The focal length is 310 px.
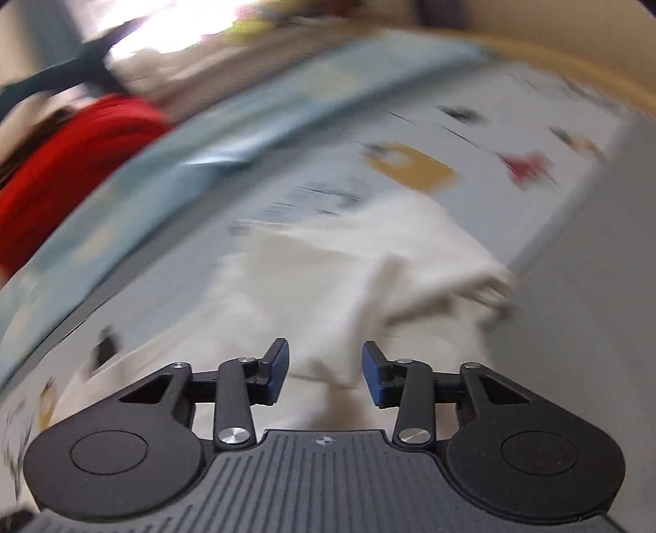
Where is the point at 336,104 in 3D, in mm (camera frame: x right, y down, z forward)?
(20, -305, 486)

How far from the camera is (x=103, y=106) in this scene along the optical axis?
0.500 meters

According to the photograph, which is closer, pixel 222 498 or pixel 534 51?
pixel 222 498

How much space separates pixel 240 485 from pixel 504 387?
0.240 feet

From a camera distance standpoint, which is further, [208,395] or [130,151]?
[130,151]

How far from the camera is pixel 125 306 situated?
35.0 centimetres

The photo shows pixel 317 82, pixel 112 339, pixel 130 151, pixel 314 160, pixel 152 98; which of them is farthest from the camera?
pixel 152 98

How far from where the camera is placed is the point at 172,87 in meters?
0.816

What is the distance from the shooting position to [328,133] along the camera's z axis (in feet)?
1.491

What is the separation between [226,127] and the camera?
1.755 feet

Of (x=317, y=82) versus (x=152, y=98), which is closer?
(x=317, y=82)

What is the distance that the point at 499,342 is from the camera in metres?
0.189

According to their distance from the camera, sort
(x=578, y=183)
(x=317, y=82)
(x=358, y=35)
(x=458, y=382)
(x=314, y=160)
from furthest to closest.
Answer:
1. (x=358, y=35)
2. (x=317, y=82)
3. (x=314, y=160)
4. (x=578, y=183)
5. (x=458, y=382)

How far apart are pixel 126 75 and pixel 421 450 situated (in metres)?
1.235

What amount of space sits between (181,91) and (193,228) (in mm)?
783

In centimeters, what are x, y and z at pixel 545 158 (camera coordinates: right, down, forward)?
(27.1, -14.5, 28.5)

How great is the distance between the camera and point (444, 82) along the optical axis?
485 millimetres

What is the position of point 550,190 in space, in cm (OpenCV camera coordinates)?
(24.0, -9.1, 25.4)

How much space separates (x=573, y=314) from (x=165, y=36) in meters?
2.071

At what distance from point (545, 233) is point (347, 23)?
3.850ft

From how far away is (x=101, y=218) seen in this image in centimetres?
49.1

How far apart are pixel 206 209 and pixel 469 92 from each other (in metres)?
0.492

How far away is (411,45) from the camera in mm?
608
